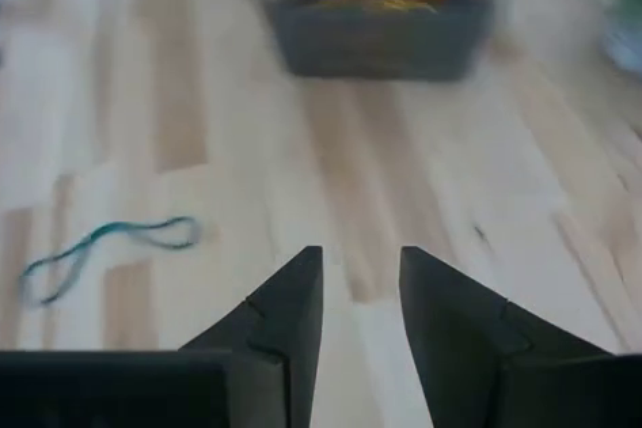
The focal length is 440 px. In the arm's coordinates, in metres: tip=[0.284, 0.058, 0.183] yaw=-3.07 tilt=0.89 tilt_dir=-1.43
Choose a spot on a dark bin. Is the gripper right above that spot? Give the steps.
Dark bin: pixel (383, 33)
Spot straight below the gripper: (366, 374)
Error right in the picture ≈ 0.024 m
Error up in the picture ≈ 0.243 m
Picture right, in the arm's axes = (cos(yaw), sin(yaw)) = (cos(-3.07), sin(-3.07)) = (-0.997, -0.072)
Picture up, in the arm's axes = (-sin(yaw), cos(yaw)) = (0.072, -0.997)
Move = error right × picture right + error up × picture up = 0.024 × (-0.997, -0.072) + 0.243 × (0.072, -0.997) = (-0.006, -0.244) m
New position = tip + move = (0.284, 0.058) + (-0.006, -0.244) = (0.278, -0.186) m
Distance to move = √((-0.006)² + (-0.244)²) = 0.244 m
Lined up (within 0.02 m)? 0.244 ≥ 0.02, so no
